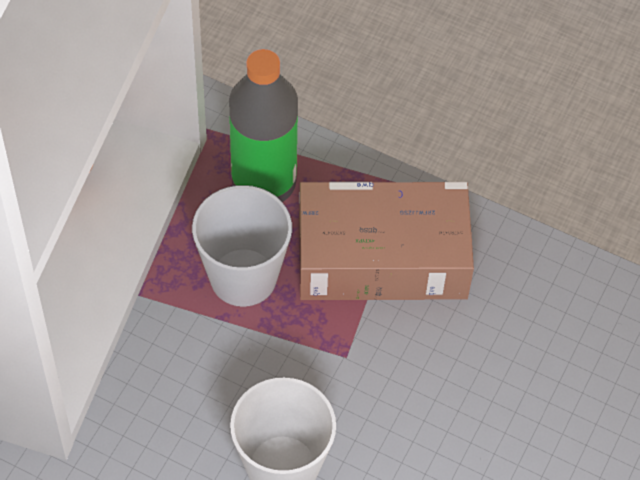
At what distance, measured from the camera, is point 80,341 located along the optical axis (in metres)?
1.631

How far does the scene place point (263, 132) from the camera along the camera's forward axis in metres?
1.620

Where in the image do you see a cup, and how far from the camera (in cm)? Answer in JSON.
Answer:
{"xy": [283, 430], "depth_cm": 159.4}

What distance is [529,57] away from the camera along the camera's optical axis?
111.55 inches

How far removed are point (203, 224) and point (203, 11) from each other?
1.284m

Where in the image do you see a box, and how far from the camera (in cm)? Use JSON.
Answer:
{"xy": [385, 241], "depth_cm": 164.4}

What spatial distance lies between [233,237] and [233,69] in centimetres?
115.6

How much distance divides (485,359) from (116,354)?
13.57 inches

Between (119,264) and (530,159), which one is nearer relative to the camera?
(119,264)

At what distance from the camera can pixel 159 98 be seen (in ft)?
5.585

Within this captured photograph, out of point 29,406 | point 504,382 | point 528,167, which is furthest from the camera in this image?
point 528,167

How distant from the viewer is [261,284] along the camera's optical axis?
5.354ft

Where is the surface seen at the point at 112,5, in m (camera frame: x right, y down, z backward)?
(-0.172, -0.195, -1.463)

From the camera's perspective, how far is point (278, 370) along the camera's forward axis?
5.381 ft

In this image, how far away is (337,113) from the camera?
276.8 centimetres

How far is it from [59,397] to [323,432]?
23.2 cm

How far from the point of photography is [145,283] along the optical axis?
1684 mm

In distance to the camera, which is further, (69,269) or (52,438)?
(69,269)

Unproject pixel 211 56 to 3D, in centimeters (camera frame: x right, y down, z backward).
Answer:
(-17.3, -29.3, -281.9)
